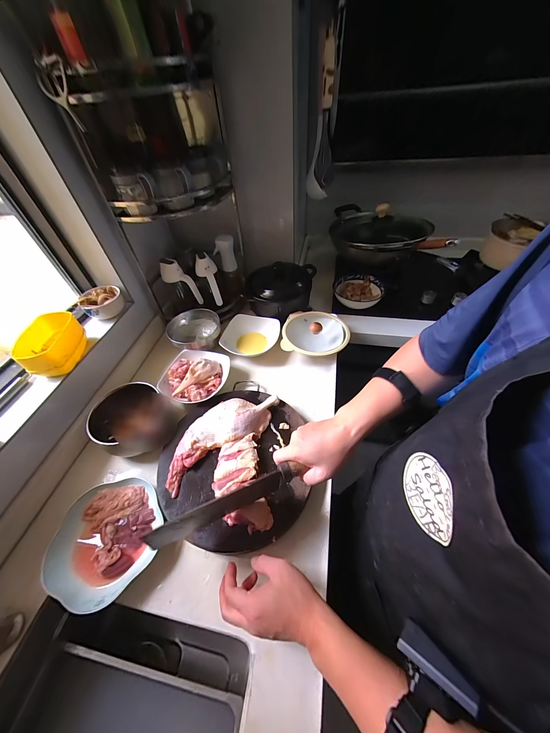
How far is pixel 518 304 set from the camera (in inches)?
8.89

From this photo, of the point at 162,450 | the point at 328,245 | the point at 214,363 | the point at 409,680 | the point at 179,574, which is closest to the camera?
the point at 409,680

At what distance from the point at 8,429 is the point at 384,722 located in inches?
27.61

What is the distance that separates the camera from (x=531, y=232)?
83.8 cm

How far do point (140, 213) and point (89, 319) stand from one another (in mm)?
306

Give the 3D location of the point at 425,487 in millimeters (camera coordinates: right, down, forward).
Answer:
(138, 111, 233)

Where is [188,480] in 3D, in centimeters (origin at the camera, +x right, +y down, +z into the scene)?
(-17.5, 23.2, 51.4)

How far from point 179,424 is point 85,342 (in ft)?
1.005

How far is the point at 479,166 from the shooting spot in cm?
91.2

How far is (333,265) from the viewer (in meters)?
1.271

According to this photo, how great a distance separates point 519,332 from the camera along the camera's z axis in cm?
21.1

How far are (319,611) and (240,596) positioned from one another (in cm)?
10.3

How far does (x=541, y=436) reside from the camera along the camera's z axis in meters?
0.177

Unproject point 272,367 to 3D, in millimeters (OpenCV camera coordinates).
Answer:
(-8, 2, 743)

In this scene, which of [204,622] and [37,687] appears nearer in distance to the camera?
[204,622]

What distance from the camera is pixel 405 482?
0.260 m

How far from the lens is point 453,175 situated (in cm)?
91.6

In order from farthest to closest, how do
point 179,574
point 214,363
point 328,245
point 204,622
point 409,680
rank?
1. point 328,245
2. point 214,363
3. point 179,574
4. point 204,622
5. point 409,680

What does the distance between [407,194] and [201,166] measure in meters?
0.755

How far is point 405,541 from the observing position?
0.257 meters

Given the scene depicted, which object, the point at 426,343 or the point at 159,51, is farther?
the point at 159,51

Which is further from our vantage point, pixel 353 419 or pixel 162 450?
pixel 162 450

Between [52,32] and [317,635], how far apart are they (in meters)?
0.929
